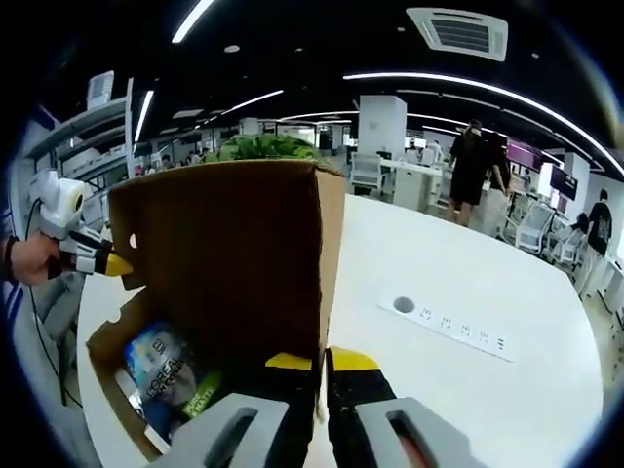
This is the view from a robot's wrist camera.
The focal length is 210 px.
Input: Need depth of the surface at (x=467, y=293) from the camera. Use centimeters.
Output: approx. 36.1 cm
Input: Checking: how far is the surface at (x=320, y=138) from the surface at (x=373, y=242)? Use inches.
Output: approx. 224.0 in
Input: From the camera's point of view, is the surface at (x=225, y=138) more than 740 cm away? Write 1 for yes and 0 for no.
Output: 0
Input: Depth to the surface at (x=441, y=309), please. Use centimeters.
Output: approx. 33.1 cm
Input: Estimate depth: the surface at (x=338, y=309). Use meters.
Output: approx. 0.343 m
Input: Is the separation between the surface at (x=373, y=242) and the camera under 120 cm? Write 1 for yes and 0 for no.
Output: 1
